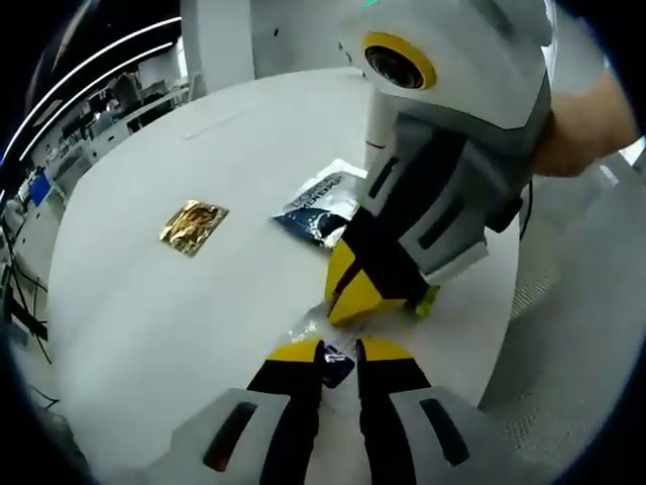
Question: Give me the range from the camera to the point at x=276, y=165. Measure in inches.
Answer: Around 10.0 in.

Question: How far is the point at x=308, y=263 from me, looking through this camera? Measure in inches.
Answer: Around 6.4 in.

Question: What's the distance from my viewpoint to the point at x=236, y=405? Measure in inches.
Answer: Around 2.0 in.

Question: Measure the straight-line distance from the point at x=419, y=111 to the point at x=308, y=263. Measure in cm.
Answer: Around 12.8 cm.

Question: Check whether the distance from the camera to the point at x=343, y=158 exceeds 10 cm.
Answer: Yes.

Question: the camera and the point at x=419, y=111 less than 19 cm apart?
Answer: Yes.

